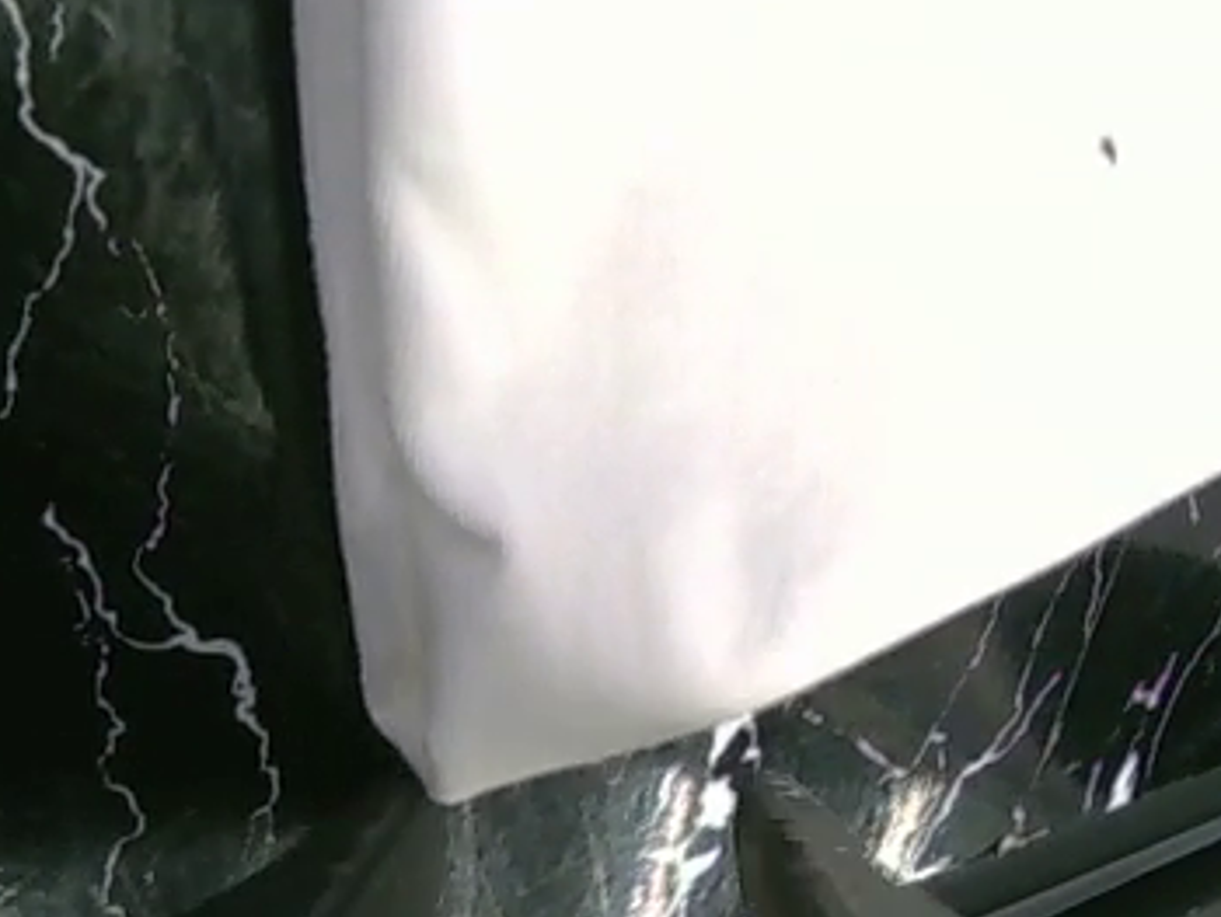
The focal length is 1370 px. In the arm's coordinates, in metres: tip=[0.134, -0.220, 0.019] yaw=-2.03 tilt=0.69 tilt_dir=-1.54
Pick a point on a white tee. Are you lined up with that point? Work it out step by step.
White tee: at (870, 245)
Going straight down, the gripper lands at: (512, 755)
Gap right in the picture ~ 0.028 m
Gap up in the picture ~ 0.059 m
Picture right, in the arm's axes = (cos(yaw), sin(yaw)) = (cos(-2.03), sin(-2.03)) = (-0.443, -0.896)
Picture up, in the arm's axes = (-sin(yaw), cos(yaw)) = (0.896, -0.443)
Move = gap right * picture right + gap up * picture up = 0.028 * (-0.443, -0.896) + 0.059 * (0.896, -0.443) = (0.040, -0.051) m
Target = tip + move = (0.134, -0.220) + (0.040, -0.051) = (0.174, -0.271) m
Length of the move = sqrt(0.040**2 + (-0.051)**2) = 0.065 m
Lined up (within 0.02 m)? 0.065 >= 0.02, so no
